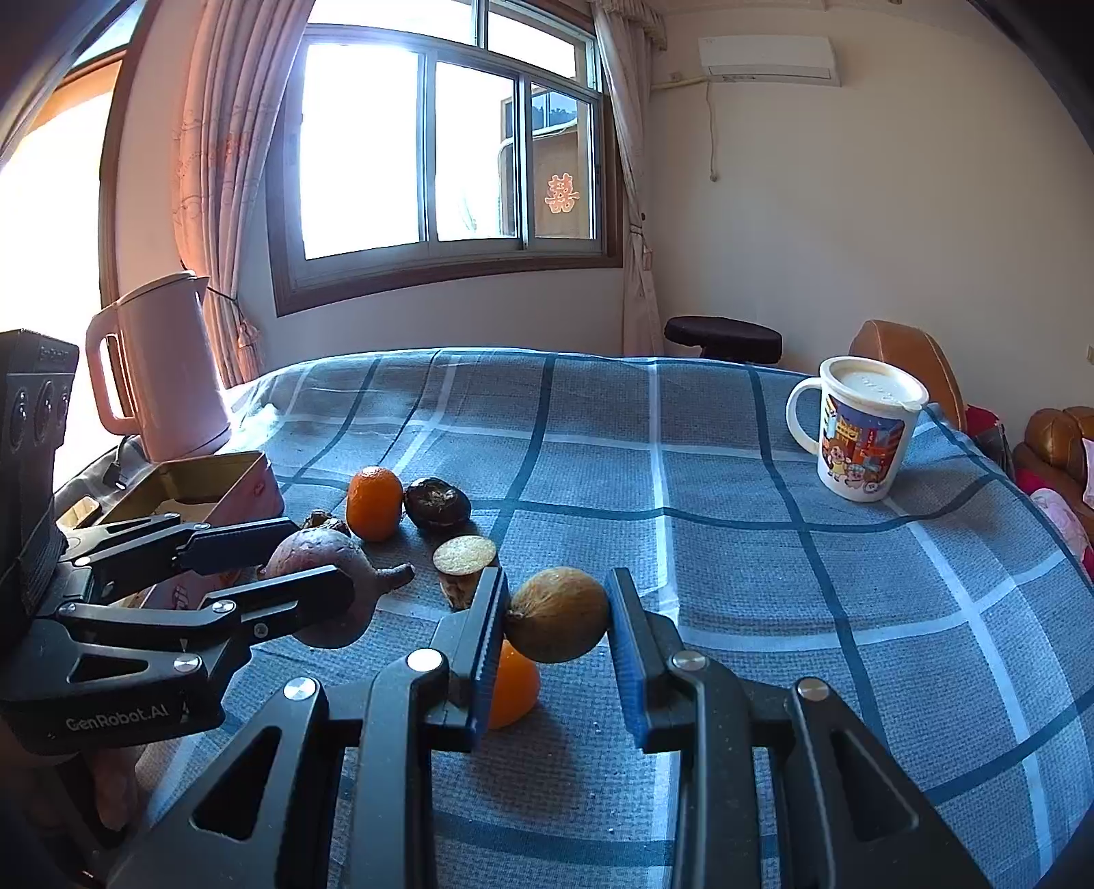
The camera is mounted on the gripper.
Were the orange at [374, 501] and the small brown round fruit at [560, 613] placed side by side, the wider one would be the orange.
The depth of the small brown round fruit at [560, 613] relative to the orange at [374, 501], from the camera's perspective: closer.
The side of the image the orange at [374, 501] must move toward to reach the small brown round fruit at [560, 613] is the right.
